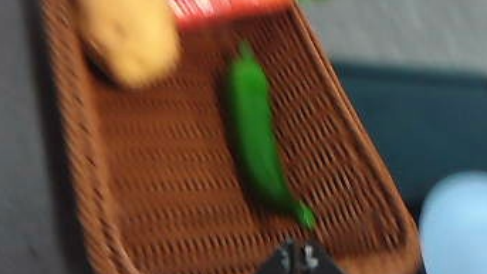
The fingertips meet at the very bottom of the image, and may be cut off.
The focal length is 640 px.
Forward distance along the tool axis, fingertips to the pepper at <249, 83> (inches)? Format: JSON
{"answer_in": 12.2}
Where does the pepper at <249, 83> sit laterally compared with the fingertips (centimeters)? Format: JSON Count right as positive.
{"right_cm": -3.4}
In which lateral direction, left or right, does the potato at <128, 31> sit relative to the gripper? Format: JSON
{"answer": "left"}
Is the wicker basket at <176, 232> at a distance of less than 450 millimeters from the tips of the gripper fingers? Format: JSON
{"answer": true}
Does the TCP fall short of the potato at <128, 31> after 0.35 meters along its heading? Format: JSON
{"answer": false}
